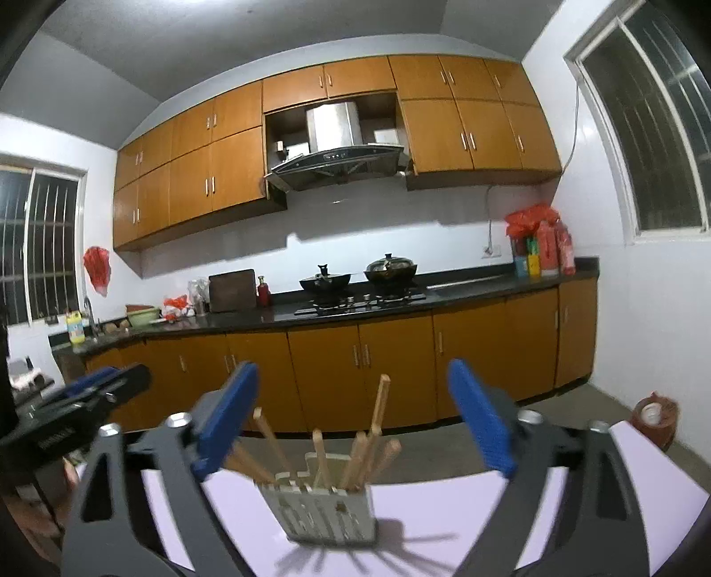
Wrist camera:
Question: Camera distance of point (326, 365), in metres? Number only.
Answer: 1.42

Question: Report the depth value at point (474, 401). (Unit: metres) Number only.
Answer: 0.10

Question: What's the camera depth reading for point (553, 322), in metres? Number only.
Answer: 1.30

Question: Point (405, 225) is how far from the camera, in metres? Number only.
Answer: 1.89

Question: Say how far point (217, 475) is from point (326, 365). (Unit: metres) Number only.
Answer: 1.02

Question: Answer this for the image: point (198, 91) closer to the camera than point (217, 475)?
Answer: No

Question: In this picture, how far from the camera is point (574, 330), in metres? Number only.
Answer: 1.29

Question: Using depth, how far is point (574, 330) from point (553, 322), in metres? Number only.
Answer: 0.20

